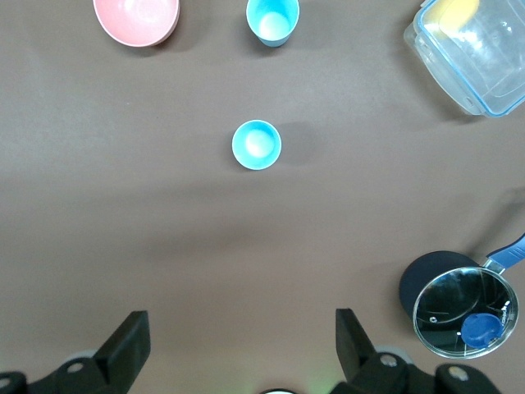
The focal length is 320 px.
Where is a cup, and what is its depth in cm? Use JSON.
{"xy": [272, 18], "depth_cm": 52.1}
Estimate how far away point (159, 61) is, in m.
0.555
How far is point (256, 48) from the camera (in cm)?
54.1
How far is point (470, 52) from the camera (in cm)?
47.8
